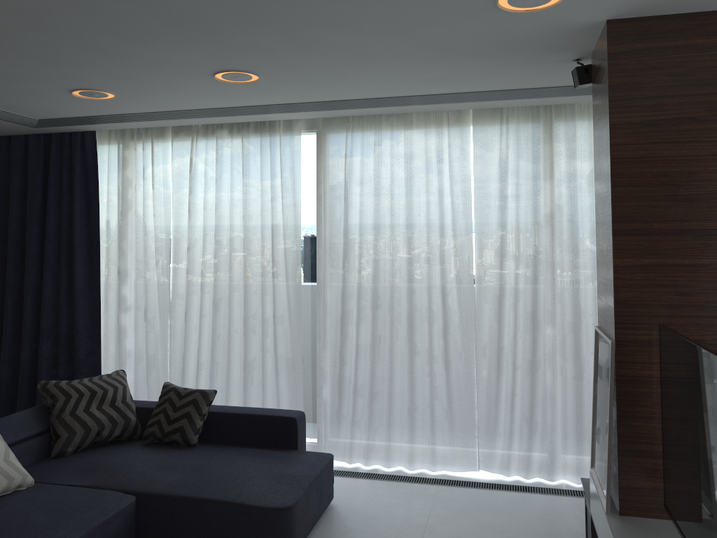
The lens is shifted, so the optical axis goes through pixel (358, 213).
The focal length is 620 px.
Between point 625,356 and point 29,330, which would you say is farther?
point 29,330

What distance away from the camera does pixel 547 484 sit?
4.13 metres

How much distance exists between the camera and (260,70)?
3.34 m

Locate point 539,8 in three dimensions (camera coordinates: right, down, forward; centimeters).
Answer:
(72, -82, 247)

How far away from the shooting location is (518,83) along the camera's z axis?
366 cm

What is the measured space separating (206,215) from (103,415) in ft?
5.40

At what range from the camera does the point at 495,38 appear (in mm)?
2851

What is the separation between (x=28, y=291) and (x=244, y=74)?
3070mm

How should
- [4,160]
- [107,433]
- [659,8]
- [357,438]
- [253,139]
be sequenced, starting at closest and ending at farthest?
[659,8]
[107,433]
[357,438]
[253,139]
[4,160]

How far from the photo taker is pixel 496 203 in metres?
4.36

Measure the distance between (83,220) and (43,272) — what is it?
0.59 metres

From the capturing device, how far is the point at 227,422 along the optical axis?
4094 millimetres

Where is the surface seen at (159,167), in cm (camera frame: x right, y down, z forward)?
(-162, -38, 505)

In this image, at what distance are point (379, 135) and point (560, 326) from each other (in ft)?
6.04

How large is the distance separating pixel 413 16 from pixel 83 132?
3.63 meters

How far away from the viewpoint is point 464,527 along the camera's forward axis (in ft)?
11.5

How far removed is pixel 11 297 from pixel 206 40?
3550mm

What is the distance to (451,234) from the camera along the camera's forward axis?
14.5 feet

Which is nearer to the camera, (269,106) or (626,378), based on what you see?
(626,378)

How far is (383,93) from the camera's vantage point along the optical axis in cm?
388

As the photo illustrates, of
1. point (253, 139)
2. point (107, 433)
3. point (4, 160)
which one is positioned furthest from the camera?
point (4, 160)

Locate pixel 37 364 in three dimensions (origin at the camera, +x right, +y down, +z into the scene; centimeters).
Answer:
(-269, 126, 518)

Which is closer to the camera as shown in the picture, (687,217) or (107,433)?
(687,217)
